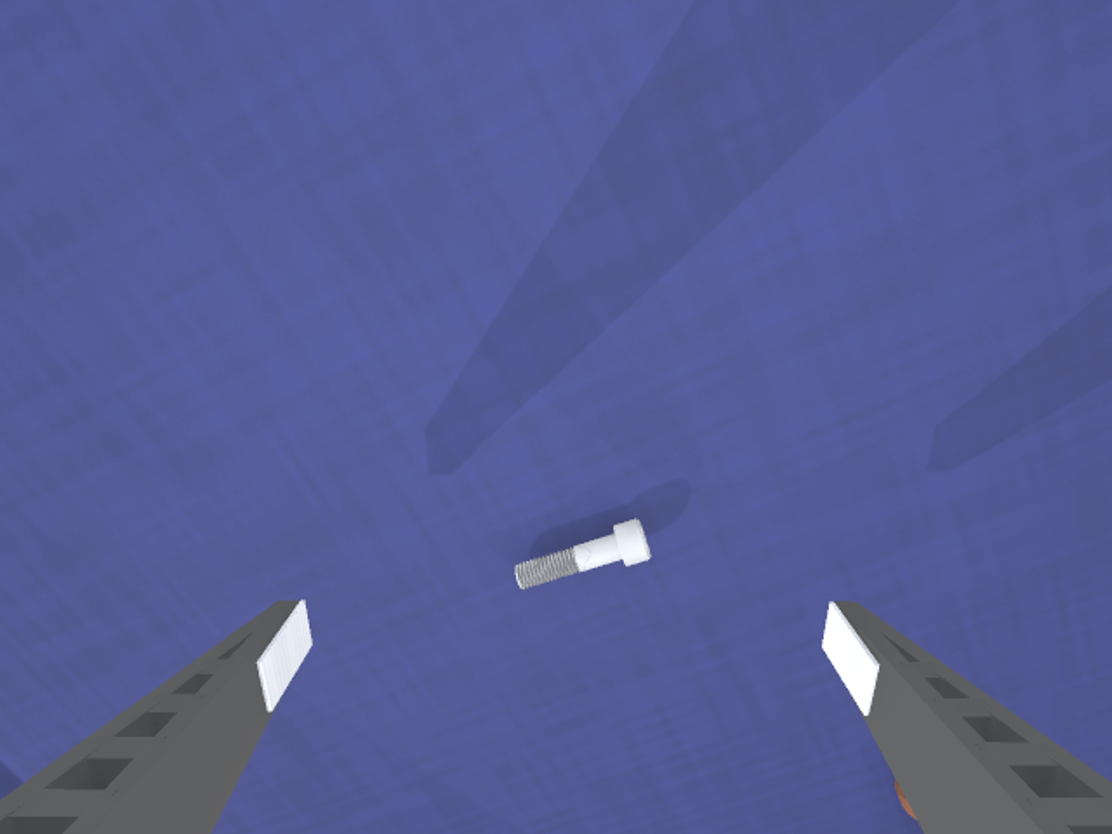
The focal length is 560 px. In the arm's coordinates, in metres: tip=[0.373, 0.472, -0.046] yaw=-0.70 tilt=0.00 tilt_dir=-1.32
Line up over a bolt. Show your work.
Bolt: pixel (588, 556)
Where the gripper would land: (564, 572)
Offset right in the image ≈ 0.005 m
Offset up in the image ≈ 0.005 m
Image right, in the arm's axes = (cos(yaw), sin(yaw)) = (cos(-0.70), sin(-0.70)) = (0.765, -0.644)
Image up, in the arm's axes = (-sin(yaw), cos(yaw)) = (0.644, 0.765)
Move = offset right × image right + offset up × image up = 0.005 × (0.765, -0.644) + 0.005 × (0.644, 0.765) = (0.007, 0.001) m
Target = tip + move = (0.373, 0.472) + (0.007, 0.001) = (0.380, 0.473) m
Distance to move = √(0.007² + 0.001²) = 0.007 m
Lined up already (within 0.02 m)? 0.007 < 0.02, so yes
